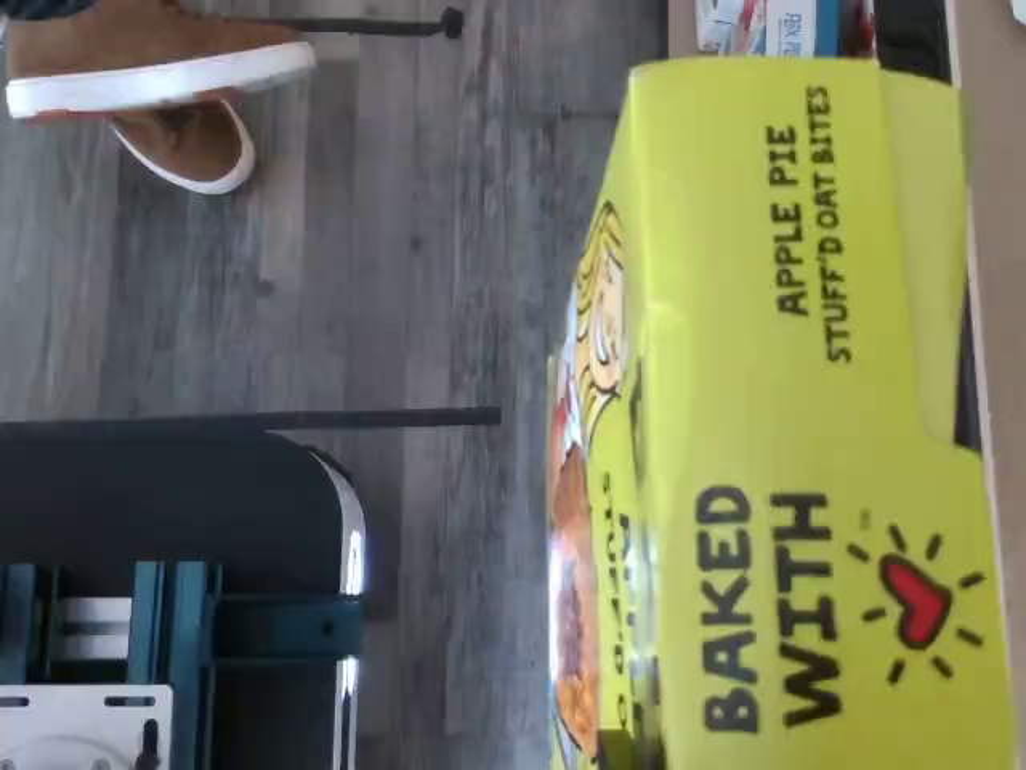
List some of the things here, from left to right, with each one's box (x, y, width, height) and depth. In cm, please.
brown shoe: [6, 0, 308, 119]; 94.5 cm
brown shoe: [111, 103, 144, 91]; 105.5 cm

